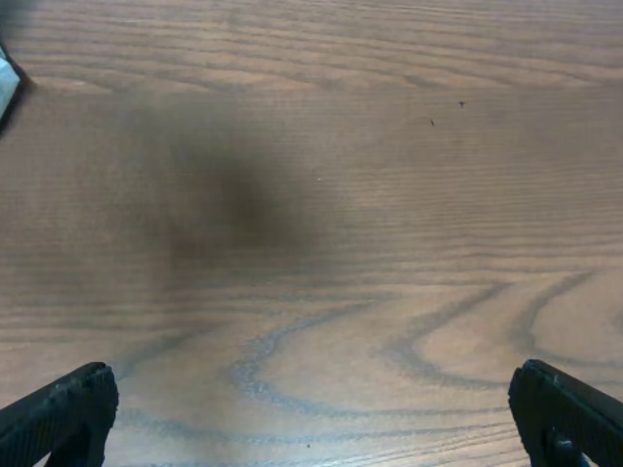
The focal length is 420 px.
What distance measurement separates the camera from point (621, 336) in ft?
1.067

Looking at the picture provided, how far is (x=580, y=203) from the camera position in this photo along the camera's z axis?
0.359 metres

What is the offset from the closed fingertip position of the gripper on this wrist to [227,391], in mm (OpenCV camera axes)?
(-53, 66, 173)

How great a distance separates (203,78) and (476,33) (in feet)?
0.867

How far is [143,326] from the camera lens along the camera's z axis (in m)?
0.272

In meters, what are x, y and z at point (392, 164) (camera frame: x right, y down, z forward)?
(0.066, -0.056, 0.341)

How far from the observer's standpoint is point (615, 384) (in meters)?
0.312

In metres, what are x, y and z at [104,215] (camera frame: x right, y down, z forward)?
(-0.142, -0.012, 0.289)

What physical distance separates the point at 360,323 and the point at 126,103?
23.9 cm

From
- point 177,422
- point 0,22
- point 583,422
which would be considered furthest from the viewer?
point 0,22

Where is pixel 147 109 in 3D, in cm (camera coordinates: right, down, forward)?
(-12.4, -9.4, 32.0)

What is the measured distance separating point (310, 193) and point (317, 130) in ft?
0.184

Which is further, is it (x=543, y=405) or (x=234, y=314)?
(x=234, y=314)

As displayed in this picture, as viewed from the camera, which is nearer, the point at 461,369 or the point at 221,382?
the point at 221,382

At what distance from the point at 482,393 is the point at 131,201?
28.1 cm

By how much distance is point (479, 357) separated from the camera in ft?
0.990

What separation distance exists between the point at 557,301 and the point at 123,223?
32.9cm

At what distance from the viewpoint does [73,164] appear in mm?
297

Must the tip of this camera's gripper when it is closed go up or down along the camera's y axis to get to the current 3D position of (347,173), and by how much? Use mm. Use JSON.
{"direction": "up", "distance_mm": 81}

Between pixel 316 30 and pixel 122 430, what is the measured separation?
34.0 cm

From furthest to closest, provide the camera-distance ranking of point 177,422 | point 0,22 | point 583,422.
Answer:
point 0,22 → point 177,422 → point 583,422

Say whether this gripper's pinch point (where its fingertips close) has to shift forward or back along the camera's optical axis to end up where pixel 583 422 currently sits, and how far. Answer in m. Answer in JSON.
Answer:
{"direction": "back", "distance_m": 0.024}

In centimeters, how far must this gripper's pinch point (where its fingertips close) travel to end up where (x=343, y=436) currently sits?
20.1

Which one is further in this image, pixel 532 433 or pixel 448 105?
pixel 448 105

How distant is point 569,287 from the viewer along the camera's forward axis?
13.07 inches

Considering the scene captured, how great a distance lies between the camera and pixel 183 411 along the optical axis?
0.852 feet

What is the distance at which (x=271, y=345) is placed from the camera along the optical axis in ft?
0.922
